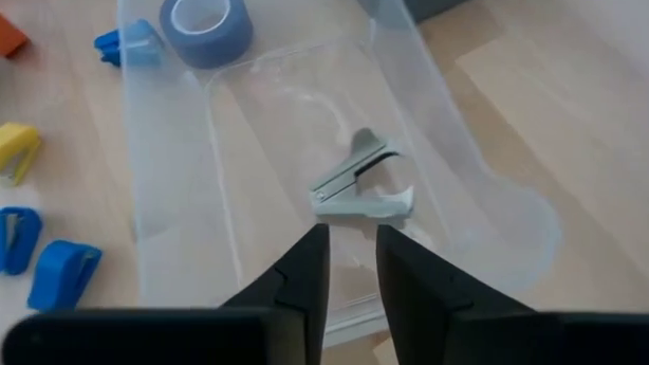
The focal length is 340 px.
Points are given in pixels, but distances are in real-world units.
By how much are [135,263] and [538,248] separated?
0.751ft

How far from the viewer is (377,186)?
20.5 centimetres

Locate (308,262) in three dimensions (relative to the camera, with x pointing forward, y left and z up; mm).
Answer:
(77, 4, -18)

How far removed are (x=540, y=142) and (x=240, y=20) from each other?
0.210 metres

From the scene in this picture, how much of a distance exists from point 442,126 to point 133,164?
0.201 m

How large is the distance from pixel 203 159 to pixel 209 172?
11mm

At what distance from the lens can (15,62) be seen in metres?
0.263

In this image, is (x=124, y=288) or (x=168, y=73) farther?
(x=168, y=73)

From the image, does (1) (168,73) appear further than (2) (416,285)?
Yes

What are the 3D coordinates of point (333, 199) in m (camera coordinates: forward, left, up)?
(0.188, -0.005, -0.009)

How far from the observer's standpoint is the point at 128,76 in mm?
249

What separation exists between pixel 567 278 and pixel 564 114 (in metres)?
0.101

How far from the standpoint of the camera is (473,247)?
7.43 inches

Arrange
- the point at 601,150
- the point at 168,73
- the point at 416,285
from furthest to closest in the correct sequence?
the point at 168,73, the point at 601,150, the point at 416,285

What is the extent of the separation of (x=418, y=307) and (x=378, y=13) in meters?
0.236

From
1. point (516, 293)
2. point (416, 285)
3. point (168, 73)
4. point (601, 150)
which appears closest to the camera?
point (416, 285)

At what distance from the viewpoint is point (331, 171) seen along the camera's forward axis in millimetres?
191

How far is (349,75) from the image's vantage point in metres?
0.234

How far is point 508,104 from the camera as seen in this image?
8.55 inches

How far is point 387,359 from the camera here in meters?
0.173

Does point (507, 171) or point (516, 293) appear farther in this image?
point (507, 171)

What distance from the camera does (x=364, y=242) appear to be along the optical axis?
7.65 inches

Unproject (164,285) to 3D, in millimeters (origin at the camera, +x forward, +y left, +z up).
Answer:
(195, 91, -59)
